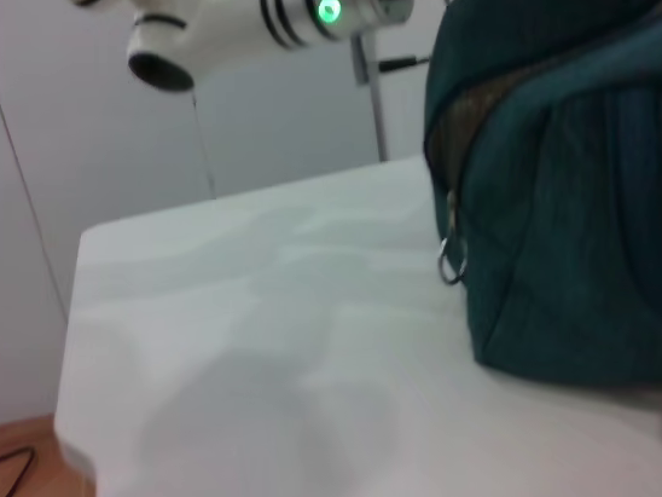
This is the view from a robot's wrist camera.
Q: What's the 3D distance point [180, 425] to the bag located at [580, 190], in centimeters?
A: 24.3 cm
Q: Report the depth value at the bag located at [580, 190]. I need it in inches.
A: 12.0 in
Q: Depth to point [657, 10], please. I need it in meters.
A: 0.365 m
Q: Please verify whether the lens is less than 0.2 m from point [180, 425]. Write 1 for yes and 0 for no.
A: 0
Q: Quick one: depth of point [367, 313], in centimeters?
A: 50.7 cm
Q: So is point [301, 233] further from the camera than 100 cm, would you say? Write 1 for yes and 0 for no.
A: 0
